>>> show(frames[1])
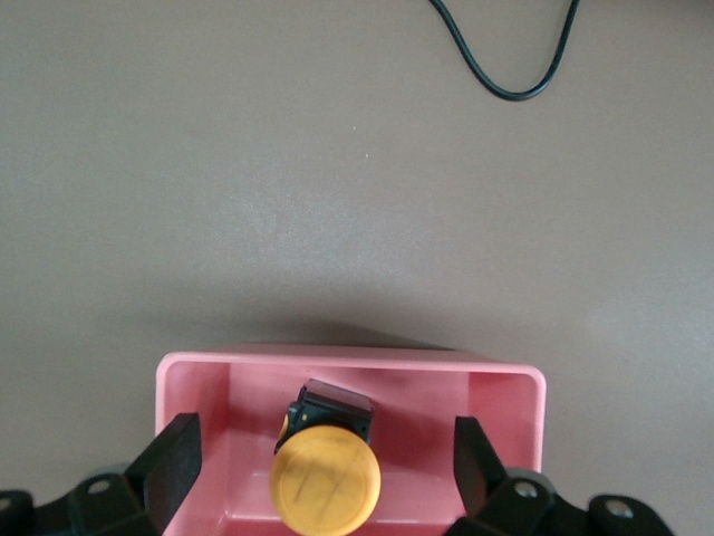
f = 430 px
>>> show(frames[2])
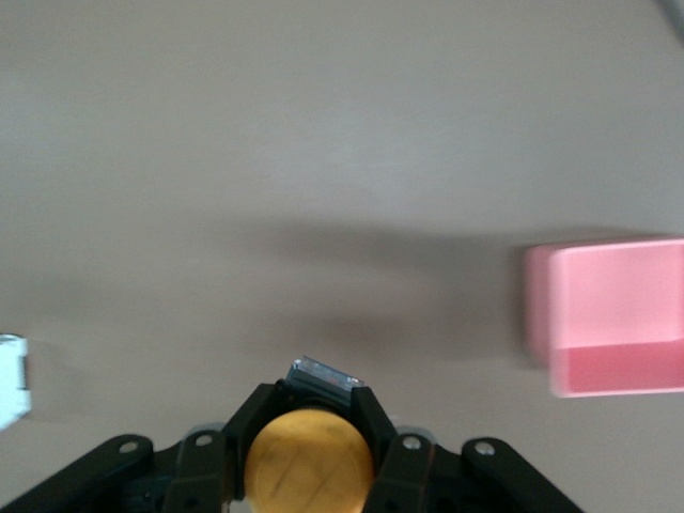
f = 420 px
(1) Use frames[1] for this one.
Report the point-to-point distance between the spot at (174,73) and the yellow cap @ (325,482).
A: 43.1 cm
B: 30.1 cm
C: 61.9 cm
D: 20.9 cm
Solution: D
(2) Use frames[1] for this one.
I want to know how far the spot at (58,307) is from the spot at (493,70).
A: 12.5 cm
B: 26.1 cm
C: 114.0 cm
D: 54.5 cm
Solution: B
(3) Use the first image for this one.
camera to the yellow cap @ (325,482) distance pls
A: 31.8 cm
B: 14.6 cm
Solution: B
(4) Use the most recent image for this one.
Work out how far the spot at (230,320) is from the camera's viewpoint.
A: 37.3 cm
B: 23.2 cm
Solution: A
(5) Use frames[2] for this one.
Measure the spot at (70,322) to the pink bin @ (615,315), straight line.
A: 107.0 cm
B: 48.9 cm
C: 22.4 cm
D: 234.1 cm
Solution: B
